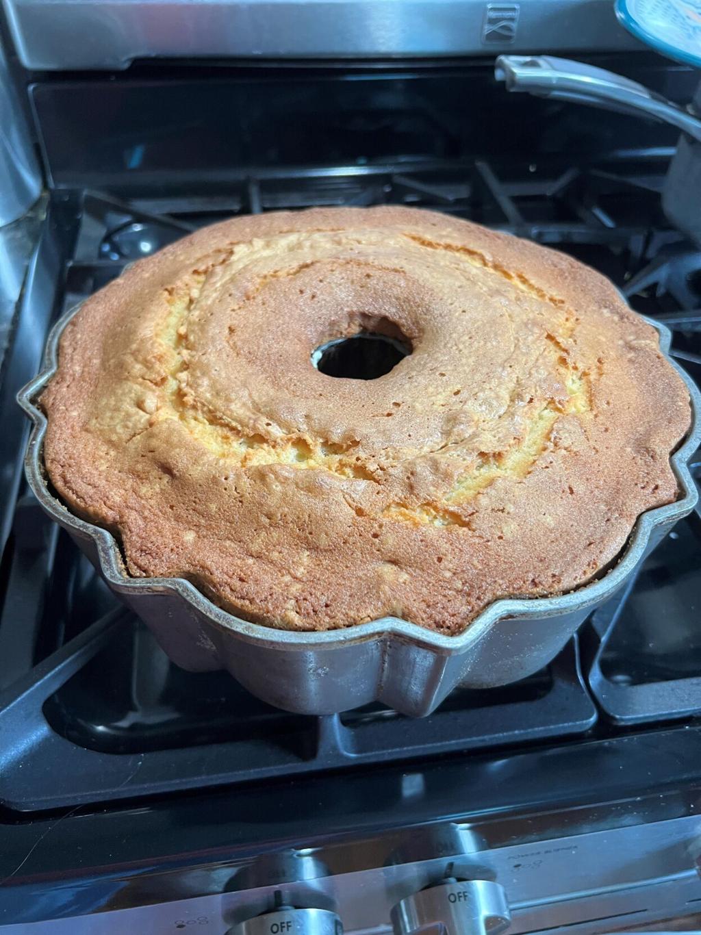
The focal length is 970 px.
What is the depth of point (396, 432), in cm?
35.9
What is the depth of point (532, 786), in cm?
34.3
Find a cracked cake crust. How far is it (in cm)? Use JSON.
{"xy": [363, 454], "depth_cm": 35.5}
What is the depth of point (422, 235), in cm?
45.1
